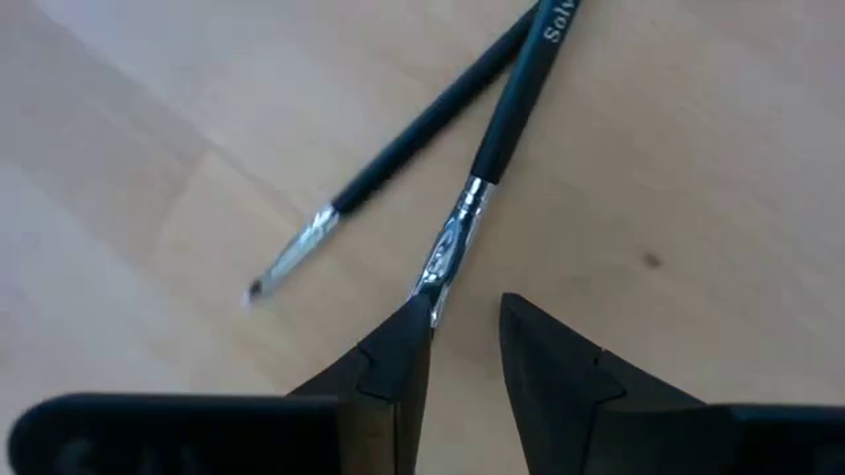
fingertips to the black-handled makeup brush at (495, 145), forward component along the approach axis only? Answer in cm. Still 1.9 centimeters.
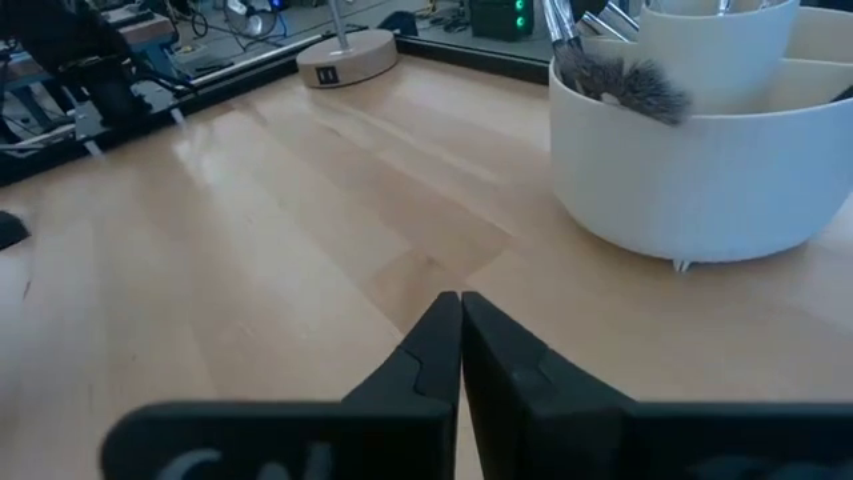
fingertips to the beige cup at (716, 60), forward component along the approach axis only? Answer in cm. Still 7.9 centimeters.
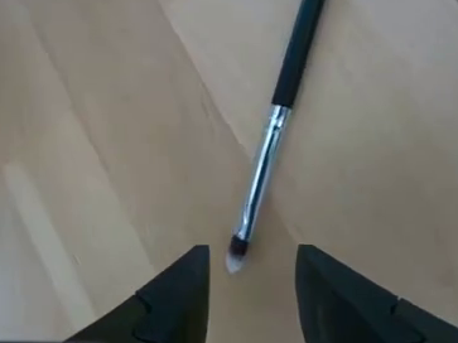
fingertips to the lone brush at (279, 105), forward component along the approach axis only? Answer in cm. Still 3.1 centimeters.
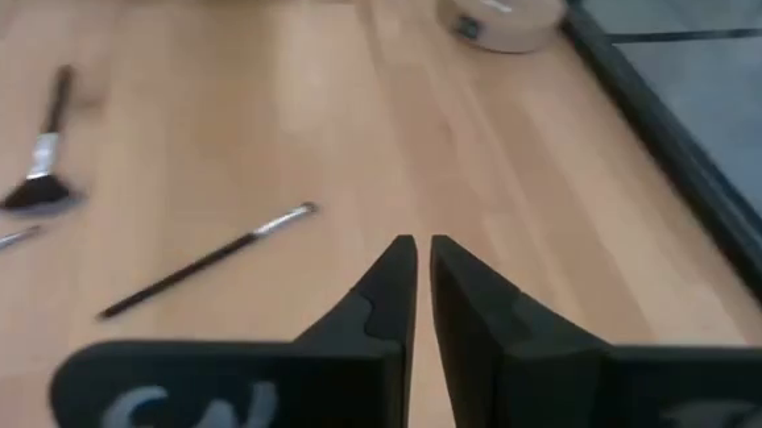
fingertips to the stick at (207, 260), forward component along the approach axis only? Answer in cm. Still 15.4 centimeters.
